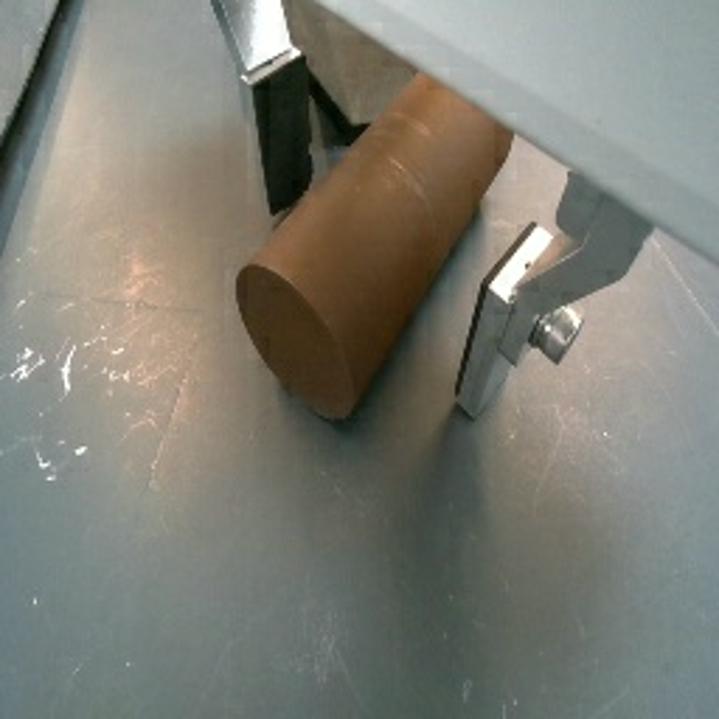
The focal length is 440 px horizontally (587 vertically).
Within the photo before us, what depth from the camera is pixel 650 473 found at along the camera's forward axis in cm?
11.9

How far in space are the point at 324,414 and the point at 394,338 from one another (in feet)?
0.08

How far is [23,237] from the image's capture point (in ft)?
0.56

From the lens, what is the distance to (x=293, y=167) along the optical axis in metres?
0.18

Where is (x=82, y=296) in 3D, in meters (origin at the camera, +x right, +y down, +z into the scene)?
(-0.096, -0.017, 0.155)

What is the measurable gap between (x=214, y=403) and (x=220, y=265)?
0.149ft

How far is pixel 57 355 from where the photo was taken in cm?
14.3

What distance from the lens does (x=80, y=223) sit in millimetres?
174

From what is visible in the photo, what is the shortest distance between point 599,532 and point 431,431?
47 millimetres

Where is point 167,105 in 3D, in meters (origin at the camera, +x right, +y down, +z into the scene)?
(-0.090, -0.093, 0.213)

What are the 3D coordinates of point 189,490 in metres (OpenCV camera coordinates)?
(-0.044, 0.027, 0.120)

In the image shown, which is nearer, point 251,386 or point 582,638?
point 582,638

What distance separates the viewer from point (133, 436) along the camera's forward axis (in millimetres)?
128

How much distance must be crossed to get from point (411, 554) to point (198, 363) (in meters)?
0.08

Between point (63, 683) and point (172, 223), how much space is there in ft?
0.40

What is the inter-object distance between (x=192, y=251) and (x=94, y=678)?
0.351ft

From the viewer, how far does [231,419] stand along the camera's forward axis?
0.426 ft

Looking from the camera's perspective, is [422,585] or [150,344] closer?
[422,585]

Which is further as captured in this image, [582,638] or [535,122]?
[582,638]

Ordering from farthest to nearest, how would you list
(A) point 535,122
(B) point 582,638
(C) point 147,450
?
1. (C) point 147,450
2. (B) point 582,638
3. (A) point 535,122

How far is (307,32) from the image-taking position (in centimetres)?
19.4

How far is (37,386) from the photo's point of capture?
137mm

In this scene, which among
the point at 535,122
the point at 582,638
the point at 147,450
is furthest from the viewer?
the point at 147,450
